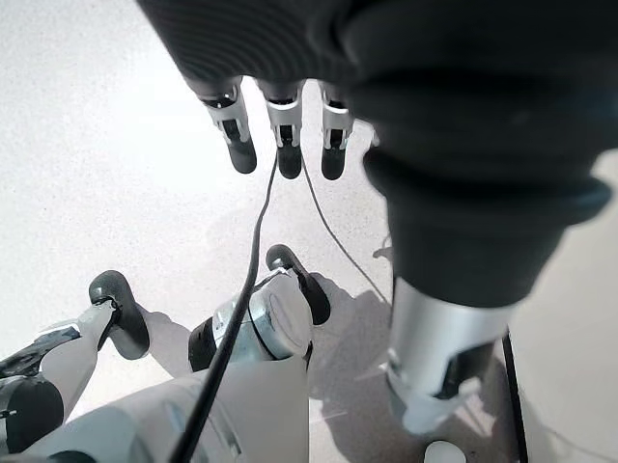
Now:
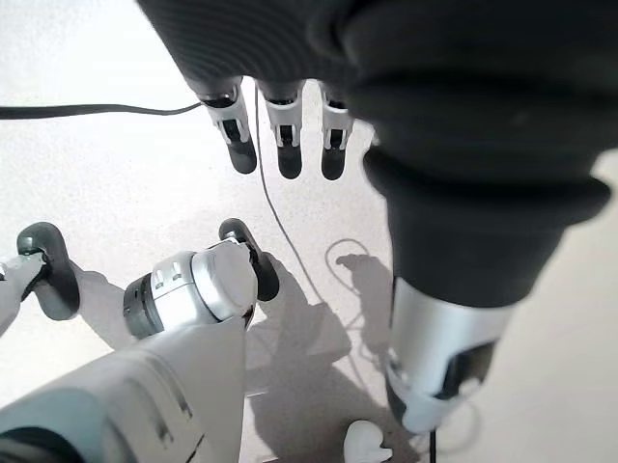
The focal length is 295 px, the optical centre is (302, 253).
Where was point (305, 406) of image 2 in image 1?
[376, 429]
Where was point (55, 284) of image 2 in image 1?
[126, 327]
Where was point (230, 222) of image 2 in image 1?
[275, 249]
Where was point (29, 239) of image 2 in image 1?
[99, 289]
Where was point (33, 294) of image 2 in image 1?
[109, 339]
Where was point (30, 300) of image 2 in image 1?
[107, 344]
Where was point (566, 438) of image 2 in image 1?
out of view
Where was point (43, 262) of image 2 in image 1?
[113, 309]
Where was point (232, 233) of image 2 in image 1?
[279, 261]
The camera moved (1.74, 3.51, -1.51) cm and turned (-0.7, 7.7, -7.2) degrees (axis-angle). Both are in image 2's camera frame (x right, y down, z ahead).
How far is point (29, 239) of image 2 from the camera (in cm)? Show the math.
In image 1: (99, 289)
Lens distortion: too large to triangulate
Estimated depth ≈ 58.6 cm
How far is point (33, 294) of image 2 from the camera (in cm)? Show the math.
In image 1: (109, 339)
Lens distortion: too large to triangulate
Estimated depth ≈ 64.4 cm
